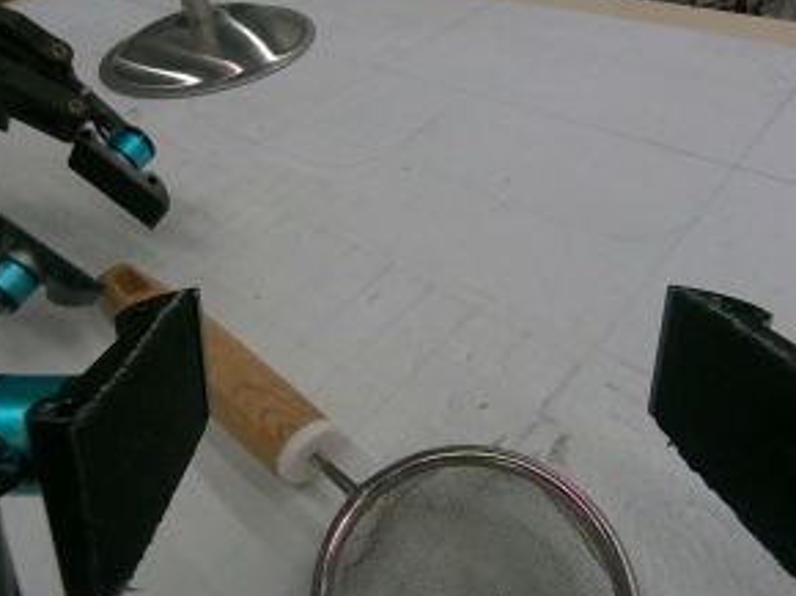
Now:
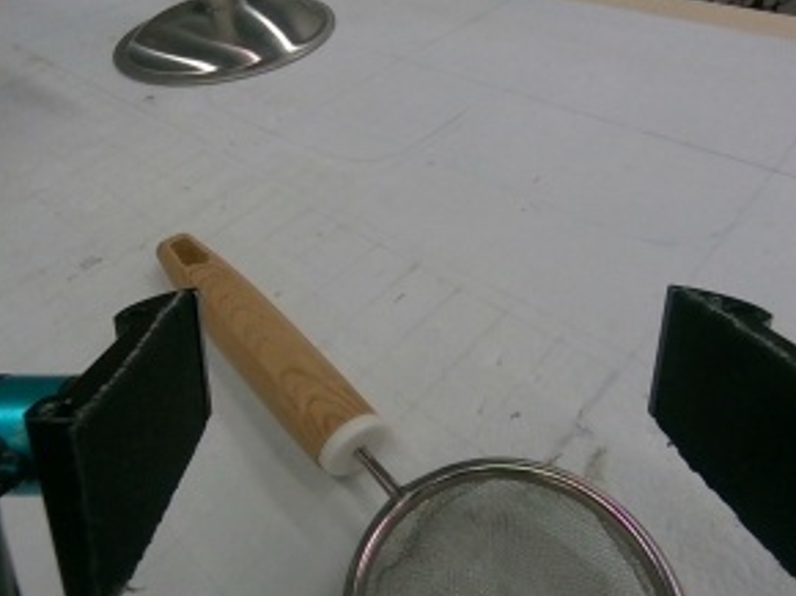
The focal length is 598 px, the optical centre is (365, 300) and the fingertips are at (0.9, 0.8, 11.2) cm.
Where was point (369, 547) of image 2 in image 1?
[333, 542]
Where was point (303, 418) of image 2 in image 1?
[257, 430]
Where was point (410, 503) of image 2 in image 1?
[369, 499]
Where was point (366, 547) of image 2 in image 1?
[330, 542]
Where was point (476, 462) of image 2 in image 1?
[434, 451]
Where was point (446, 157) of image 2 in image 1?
[420, 162]
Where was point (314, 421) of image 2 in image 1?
[268, 432]
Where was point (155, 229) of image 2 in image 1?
[138, 238]
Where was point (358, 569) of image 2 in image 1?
[324, 564]
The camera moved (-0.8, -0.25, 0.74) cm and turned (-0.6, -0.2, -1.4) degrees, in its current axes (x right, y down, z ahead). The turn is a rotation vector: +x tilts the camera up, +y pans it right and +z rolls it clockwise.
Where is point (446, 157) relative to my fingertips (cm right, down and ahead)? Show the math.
Same point in image 1: (420, 162)
Lens distortion: small
Without the rotation = (420, 162) rotated by (0.6, 0.2, 1.4) degrees = (426, 157)
Shift in x = 426 - 446 = -20 px
Pixels from centre = 426 - 365 = 61 px
Depth = (focal length * move right - pixels from centre * move ahead) / shift = (598 * (-0.8) - 61 * 0.74) / (-20) = (-478.4 - 45.14) / (-20) = -523.54 / (-20) = 26.2 cm
Right of the camera = (x - centre x) * depth / focal length = (446 - 365) * 26.2 / 598 = 3.5 cm
Down from the camera = (y - centre y) * depth / focal length = (157 - 300) * 26.2 / 598 = -6.3 cm
Offset = (right, down, depth) - fingertips = (3.5, -6.3, 26.2) - (0.9, 0.8, 11.2) = (2.6, -7.1, 15.0) cm
Between the fingers? no
